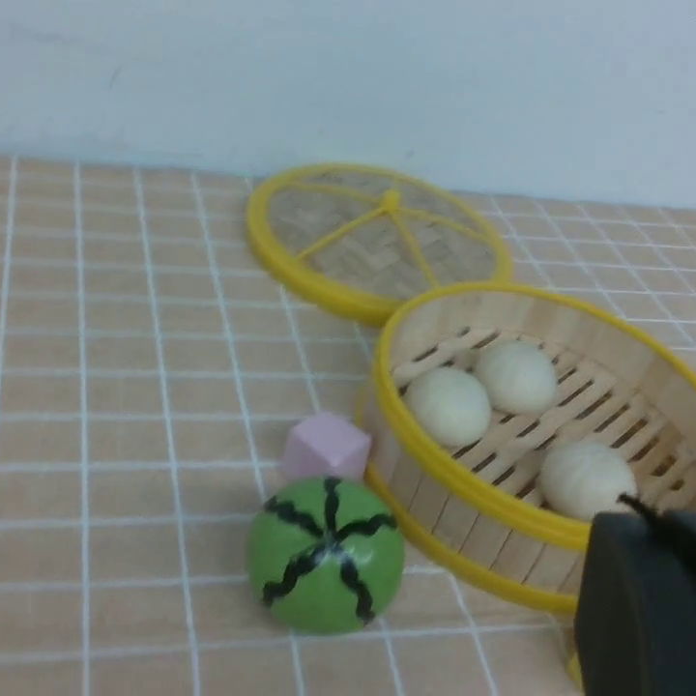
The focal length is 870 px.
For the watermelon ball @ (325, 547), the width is 2.8 in.
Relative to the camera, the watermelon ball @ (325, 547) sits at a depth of 15.1 in.
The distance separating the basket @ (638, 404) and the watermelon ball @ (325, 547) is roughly 11.6 in.
